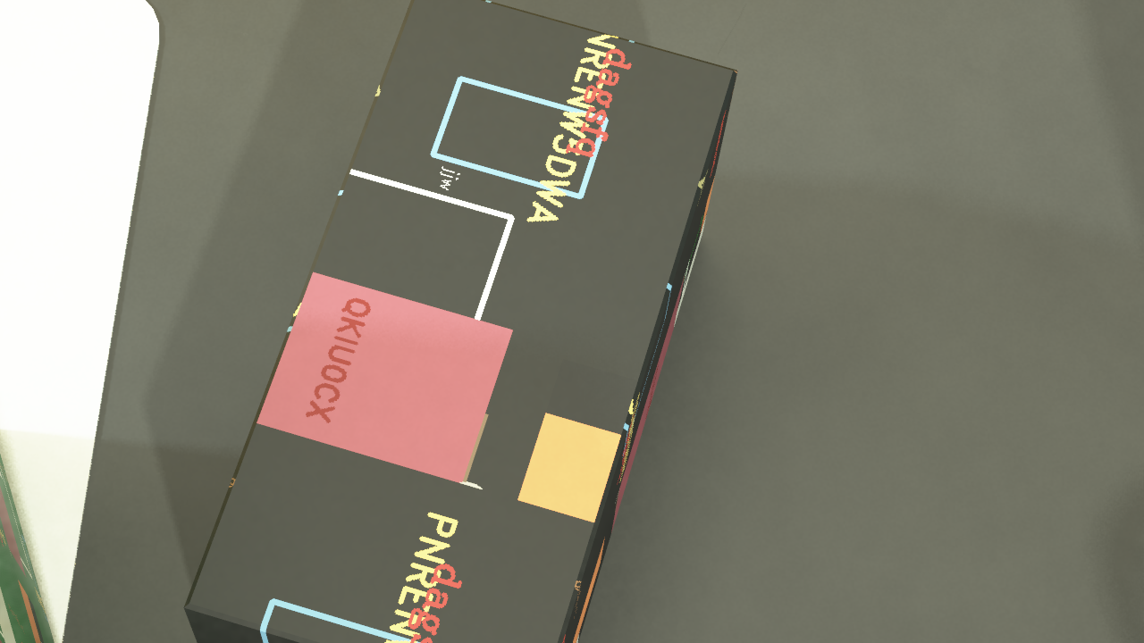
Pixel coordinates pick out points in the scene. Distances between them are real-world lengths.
range the point at (130, 12) to the point at (526, 372): 16.1 centimeters.
the point at (356, 386) distance to camera: 41.9 centimeters.
further back: the point at (751, 422) or the point at (469, 321): The point at (751, 422).
the point at (660, 175) camera depth: 43.8 centimeters.
line length the point at (672, 147) to the point at (660, 175): 0.6 centimeters.
distance from camera to the point at (526, 372): 42.2 centimeters.
the point at (672, 147) depth estimate: 44.0 centimeters.
depth at the point at (130, 12): 53.0 centimeters.
